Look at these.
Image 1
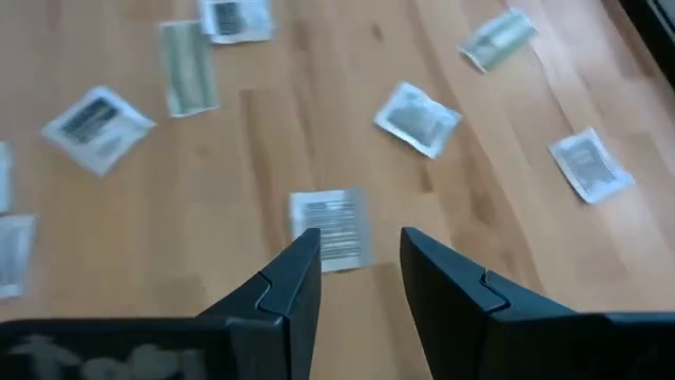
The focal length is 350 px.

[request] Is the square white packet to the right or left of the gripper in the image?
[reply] left
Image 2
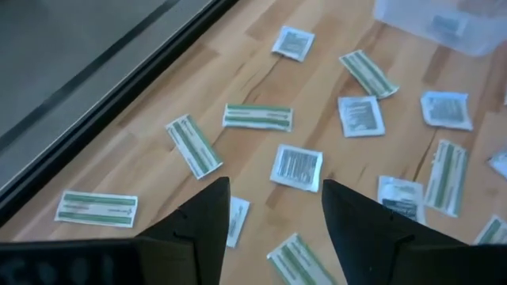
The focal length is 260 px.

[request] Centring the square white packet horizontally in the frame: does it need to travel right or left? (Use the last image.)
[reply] left
